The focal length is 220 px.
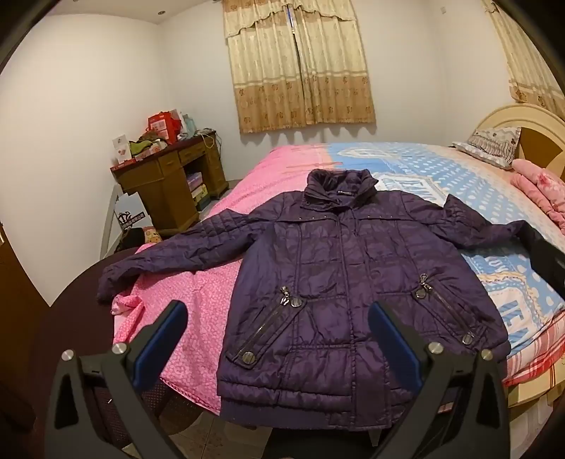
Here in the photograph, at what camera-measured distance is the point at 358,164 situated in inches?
34.73

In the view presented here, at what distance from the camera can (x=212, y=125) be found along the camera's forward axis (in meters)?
2.17

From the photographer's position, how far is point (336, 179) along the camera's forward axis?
609mm

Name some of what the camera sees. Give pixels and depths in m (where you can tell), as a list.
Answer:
- bed [459,169]
- dark purple quilted jacket [345,275]: 0.320 m
- cluttered wooden desk [169,176]: 1.543 m
- pink cover [205,297]: 0.352 m

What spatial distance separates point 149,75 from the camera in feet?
5.07

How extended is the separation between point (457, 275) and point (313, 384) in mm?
272

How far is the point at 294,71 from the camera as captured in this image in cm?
167.0

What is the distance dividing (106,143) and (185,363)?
197.3 centimetres

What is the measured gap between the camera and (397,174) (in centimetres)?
70.8

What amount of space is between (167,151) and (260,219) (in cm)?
147.3

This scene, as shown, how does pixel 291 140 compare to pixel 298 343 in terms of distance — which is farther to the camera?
pixel 291 140

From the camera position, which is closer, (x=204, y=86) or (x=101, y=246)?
(x=101, y=246)

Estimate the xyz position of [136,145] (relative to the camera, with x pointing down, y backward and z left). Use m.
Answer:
(-0.801, -1.452, 1.191)

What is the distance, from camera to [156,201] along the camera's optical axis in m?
1.57

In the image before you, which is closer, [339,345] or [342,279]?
[339,345]

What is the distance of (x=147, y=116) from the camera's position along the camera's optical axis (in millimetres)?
1712

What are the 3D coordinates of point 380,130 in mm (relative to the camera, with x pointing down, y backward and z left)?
(-1147, -1873, -1099)

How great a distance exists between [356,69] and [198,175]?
192.5 cm
